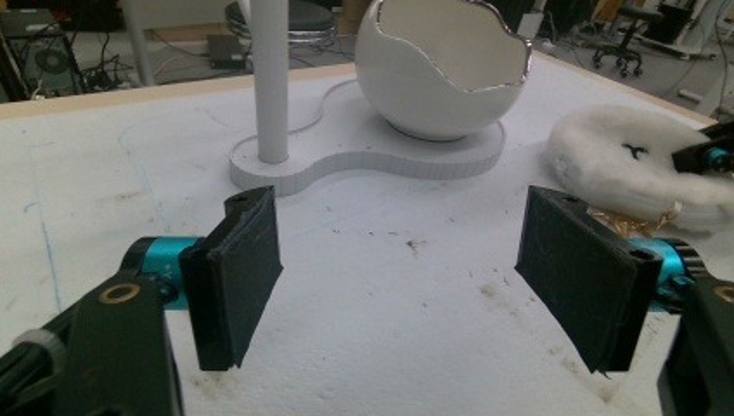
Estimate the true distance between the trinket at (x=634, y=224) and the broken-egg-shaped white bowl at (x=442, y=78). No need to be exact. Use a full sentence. The trinket at (x=634, y=224) and the broken-egg-shaped white bowl at (x=442, y=78) sit about 18 cm from each other.
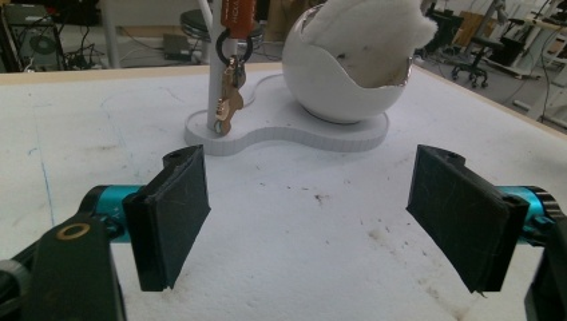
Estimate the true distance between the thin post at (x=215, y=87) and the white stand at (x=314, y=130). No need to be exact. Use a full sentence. The thin post at (x=215, y=87) and the white stand at (x=314, y=130) sit about 11 cm from each other.
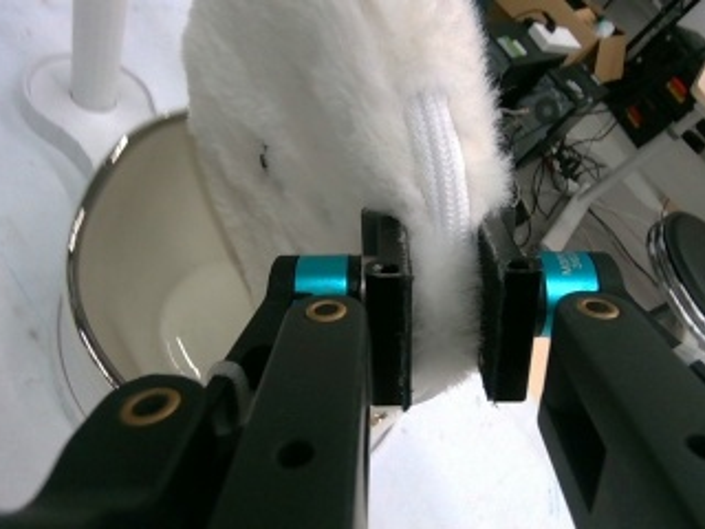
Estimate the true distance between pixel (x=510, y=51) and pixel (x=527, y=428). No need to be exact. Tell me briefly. Pixel (x=510, y=51) and pixel (x=527, y=428) sit about 129 cm from each other.
